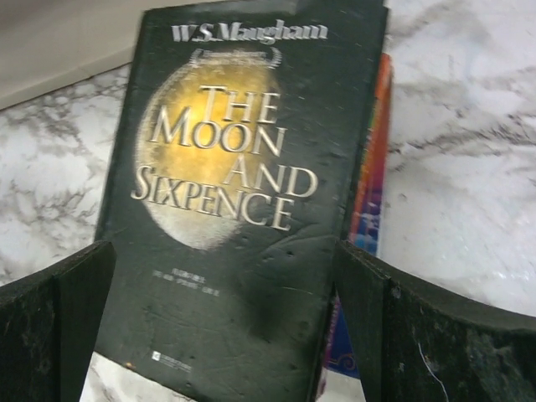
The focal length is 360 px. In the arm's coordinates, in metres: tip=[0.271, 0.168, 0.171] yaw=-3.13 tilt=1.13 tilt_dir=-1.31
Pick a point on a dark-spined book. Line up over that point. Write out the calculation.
Dark-spined book: at (230, 188)
Spot straight below the gripper: (258, 252)
Offset right in the image ≈ -0.014 m
Offset up in the image ≈ 0.034 m
Image right, in the arm's axes = (cos(yaw), sin(yaw)) = (cos(-3.13), sin(-3.13)) = (-1.000, -0.012)
Image up, in the arm's axes = (-sin(yaw), cos(yaw)) = (0.012, -1.000)
Move = offset right × image right + offset up × image up = -0.014 × (-1.000, -0.012) + 0.034 × (0.012, -1.000) = (0.014, -0.034) m
Target = tip + move = (0.271, 0.168) + (0.014, -0.034) = (0.285, 0.134) m
Length of the move = √(0.014² + (-0.034)²) = 0.037 m
Already lined up (within 0.02 m)? 0.037 ≥ 0.02, so no
